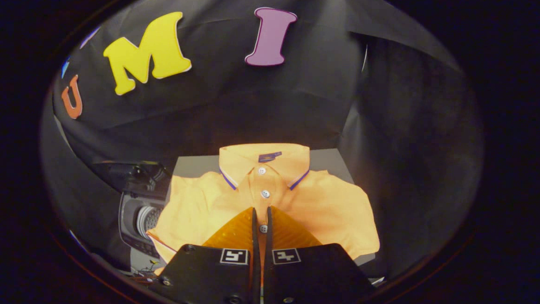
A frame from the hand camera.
The camera sees the grey table at column 329, row 162 at a depth of 11.8 inches.
The estimated depth of the point at column 175, row 135 from the camera is 23.0 inches.
Depth comparison of the point at column 305, row 77 and the point at column 310, row 100: the farther is the point at column 310, row 100.
